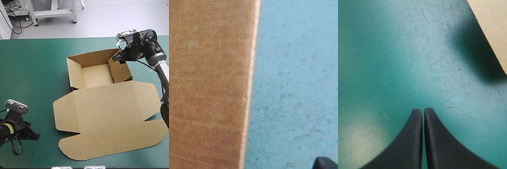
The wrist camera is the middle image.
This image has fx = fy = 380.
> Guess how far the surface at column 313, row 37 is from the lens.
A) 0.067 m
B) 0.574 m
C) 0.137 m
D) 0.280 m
D
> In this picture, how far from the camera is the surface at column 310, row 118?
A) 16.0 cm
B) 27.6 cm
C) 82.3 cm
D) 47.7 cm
B
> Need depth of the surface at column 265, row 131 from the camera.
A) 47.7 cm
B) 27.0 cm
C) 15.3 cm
B
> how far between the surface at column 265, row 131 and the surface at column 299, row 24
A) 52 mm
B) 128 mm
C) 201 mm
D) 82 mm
D
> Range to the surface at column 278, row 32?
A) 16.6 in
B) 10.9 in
B
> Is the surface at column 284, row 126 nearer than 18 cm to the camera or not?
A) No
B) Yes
A
